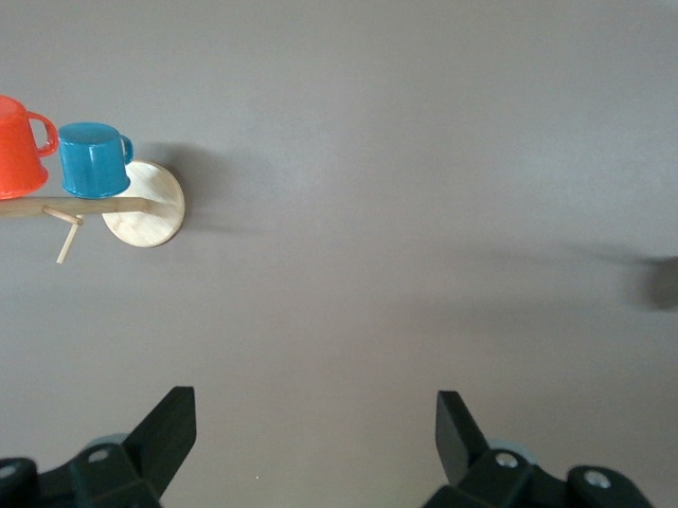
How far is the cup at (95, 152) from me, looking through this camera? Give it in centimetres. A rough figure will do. Around 46 centimetres.
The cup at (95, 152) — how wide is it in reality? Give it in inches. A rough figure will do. Around 3 inches.
